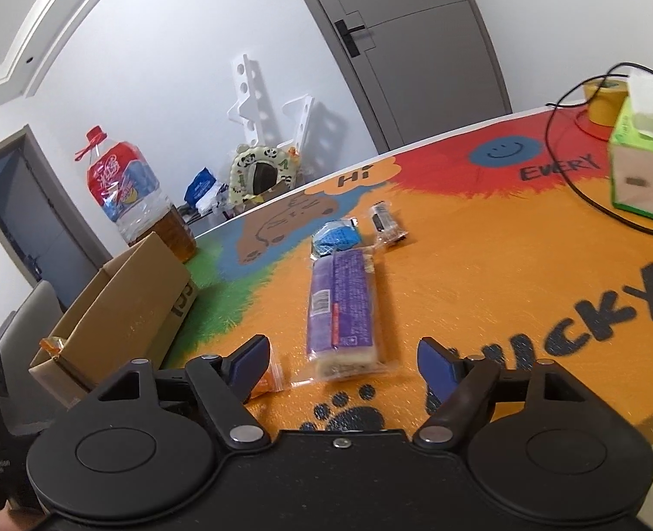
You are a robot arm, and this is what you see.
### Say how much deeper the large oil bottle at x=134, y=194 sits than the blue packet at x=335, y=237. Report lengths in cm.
Approximately 16.2 cm.

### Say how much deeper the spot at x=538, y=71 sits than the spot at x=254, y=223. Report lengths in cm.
Approximately 47.3 cm.

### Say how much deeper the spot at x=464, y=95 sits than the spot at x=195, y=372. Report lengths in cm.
Approximately 146.6 cm.

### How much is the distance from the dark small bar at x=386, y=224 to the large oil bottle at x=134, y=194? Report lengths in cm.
Around 41.4 cm.

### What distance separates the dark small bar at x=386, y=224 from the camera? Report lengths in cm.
Depth: 28.2 cm.

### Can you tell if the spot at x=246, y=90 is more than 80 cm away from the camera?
yep

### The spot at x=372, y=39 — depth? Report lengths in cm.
Depth: 143.7 cm.

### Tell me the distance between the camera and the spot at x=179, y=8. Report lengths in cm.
The spot at x=179, y=8 sits about 134.8 cm away.

